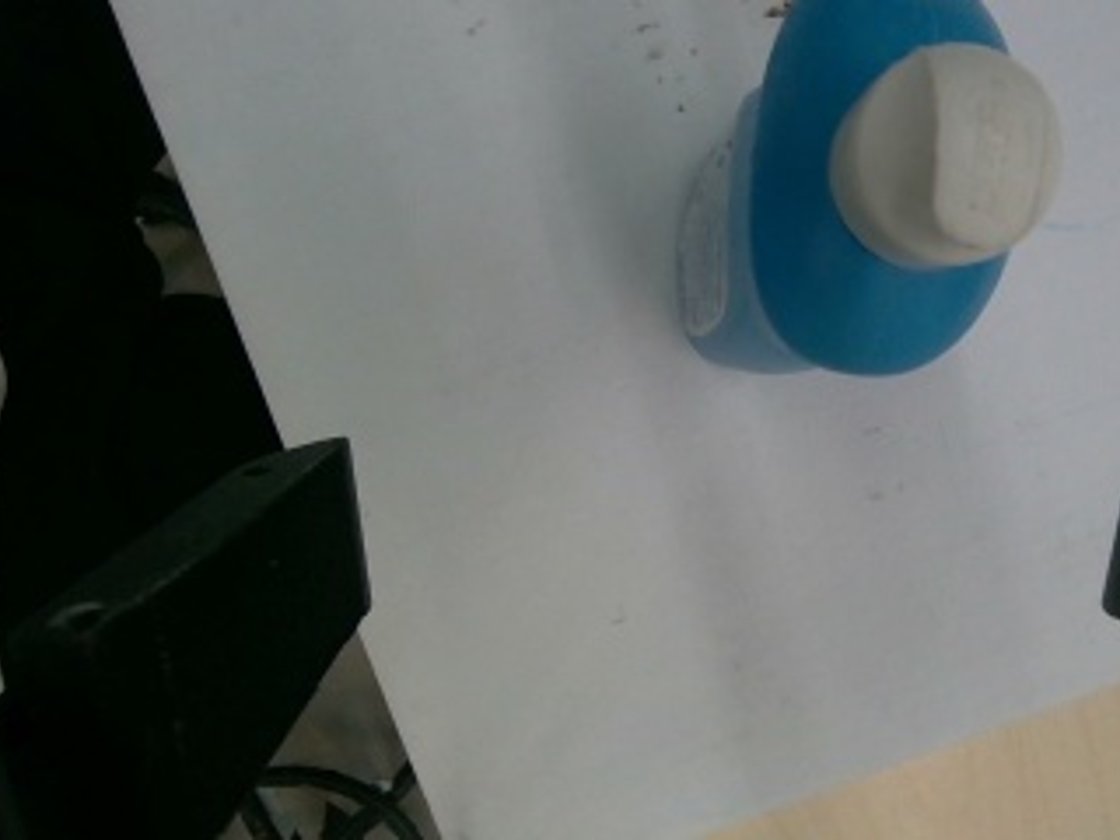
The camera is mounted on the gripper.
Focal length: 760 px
(1) For a narrow frame that holds only half the photo, left or right, which half should go in so the bottle at (x=880, y=183) is included?
1) right
2) left
Solution: 1
(2) If this photo were printed as a transparency, would the bottle at (x=880, y=183) appear on the left or right when viewed face-down?
1) left
2) right
Solution: 1
